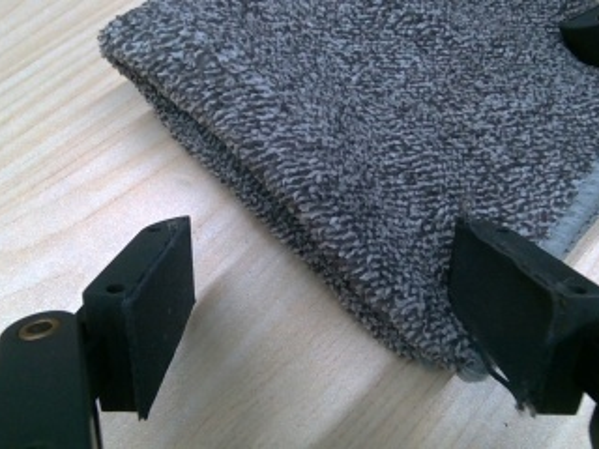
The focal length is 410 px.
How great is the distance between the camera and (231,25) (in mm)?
103

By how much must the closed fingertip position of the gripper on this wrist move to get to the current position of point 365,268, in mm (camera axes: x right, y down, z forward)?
(8, 2, -26)

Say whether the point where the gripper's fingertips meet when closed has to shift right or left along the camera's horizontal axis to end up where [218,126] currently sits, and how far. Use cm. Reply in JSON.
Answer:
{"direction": "left", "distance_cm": 2.5}

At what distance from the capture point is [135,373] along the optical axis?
0.065 meters

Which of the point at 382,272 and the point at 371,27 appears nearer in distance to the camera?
the point at 382,272

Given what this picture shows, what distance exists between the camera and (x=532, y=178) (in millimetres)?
103

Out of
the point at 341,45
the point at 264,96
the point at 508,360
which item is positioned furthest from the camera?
the point at 341,45

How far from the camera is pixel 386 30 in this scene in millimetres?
124

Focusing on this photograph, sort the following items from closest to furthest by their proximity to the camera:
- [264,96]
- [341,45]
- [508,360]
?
[508,360], [264,96], [341,45]

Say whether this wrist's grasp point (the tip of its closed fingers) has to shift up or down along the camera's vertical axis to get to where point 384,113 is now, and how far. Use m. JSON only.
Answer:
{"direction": "up", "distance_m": 0.037}

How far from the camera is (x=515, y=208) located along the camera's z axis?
0.100 m

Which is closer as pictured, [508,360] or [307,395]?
[508,360]

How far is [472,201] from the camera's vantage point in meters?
0.100

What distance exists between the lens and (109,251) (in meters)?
0.115

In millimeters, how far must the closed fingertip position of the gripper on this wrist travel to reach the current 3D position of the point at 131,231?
56

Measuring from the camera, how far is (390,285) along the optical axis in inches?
3.44

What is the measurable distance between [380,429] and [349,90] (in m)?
0.086

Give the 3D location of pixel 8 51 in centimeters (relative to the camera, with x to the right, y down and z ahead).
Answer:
(-11.0, -6.5, 14.9)

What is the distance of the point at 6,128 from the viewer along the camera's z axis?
0.437ft

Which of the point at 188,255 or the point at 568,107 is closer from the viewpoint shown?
the point at 188,255

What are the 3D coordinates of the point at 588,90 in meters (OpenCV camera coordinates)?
(0.092, -0.042, 0.131)

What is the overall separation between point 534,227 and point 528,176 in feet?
0.044

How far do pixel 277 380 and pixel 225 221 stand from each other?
47mm

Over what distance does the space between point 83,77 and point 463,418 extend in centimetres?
16.1

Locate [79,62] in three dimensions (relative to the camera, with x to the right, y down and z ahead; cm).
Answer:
(-8.1, -6.0, 14.7)

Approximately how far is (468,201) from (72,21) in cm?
16.1

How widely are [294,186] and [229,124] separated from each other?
2.2cm
